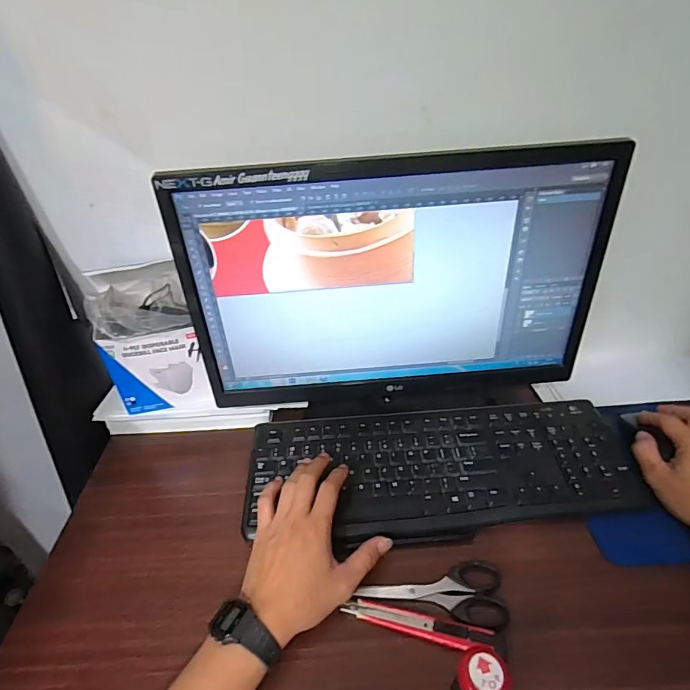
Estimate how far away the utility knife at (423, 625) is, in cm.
38.1
